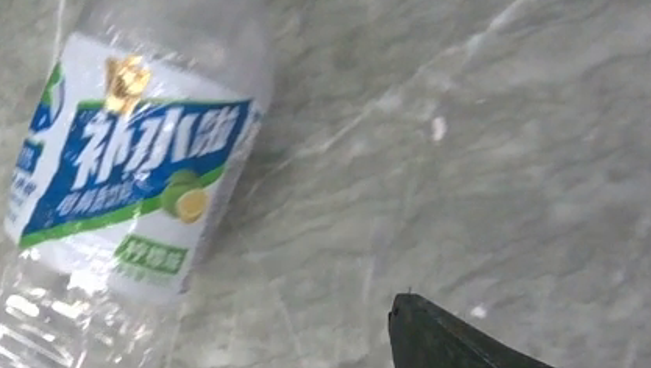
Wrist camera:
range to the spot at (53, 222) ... 20 cm
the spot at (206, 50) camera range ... 20 cm
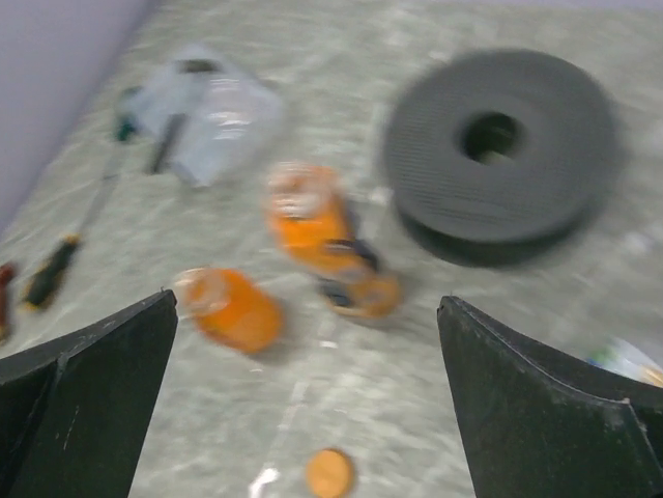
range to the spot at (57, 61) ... 65 cm
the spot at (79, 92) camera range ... 69 cm
